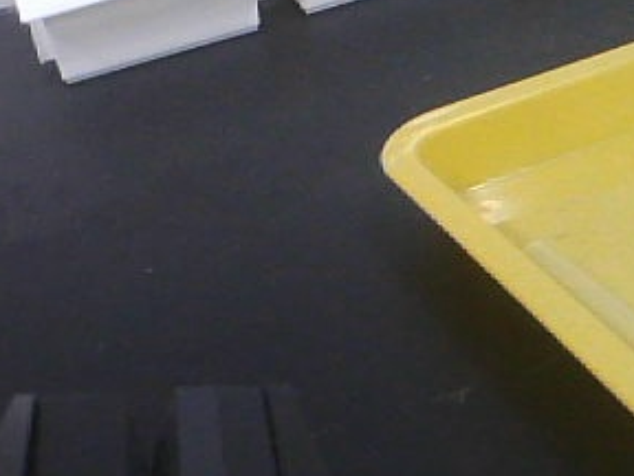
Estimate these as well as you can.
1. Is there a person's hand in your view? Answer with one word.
No
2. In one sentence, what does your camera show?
A yellow tray sits on a dark surface, with parts of white objects visible along the top edge.
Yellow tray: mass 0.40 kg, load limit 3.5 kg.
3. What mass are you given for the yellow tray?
0.40 kg
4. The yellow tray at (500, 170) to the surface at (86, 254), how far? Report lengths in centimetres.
18.1 centimetres
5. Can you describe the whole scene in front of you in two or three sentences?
A dark, mostly bare surface fills much of the view, with part of a yellow tray with a rounded corner on the right. White objects are partly visible at the top left and top centre. Dark gripper parts show at the bottom left.
